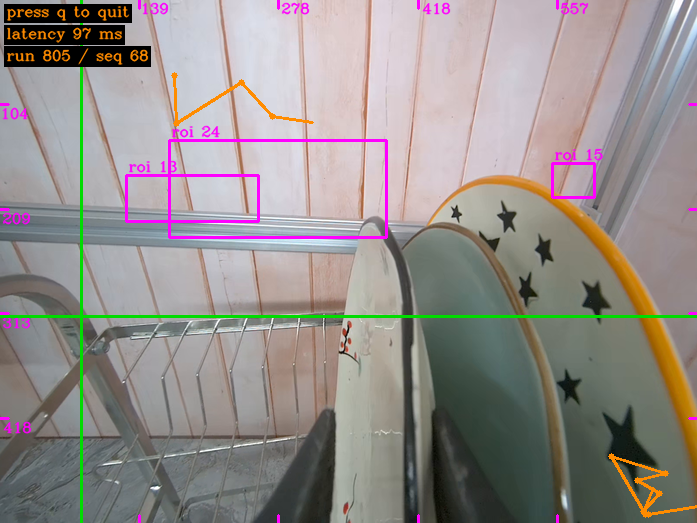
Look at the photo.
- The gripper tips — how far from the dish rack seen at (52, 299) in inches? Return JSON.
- {"value_in": 9.5}
